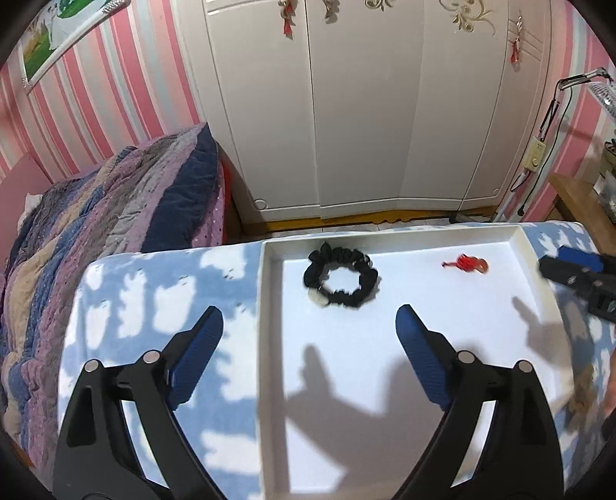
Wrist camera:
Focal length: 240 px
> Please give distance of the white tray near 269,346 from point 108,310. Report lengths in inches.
8.8 inches
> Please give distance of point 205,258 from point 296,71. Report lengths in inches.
27.6 inches
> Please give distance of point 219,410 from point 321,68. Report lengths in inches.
34.4 inches
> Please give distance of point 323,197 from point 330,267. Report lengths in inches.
34.9 inches
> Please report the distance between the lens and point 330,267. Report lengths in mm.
241 millimeters
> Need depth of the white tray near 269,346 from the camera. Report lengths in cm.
19.0 centimeters
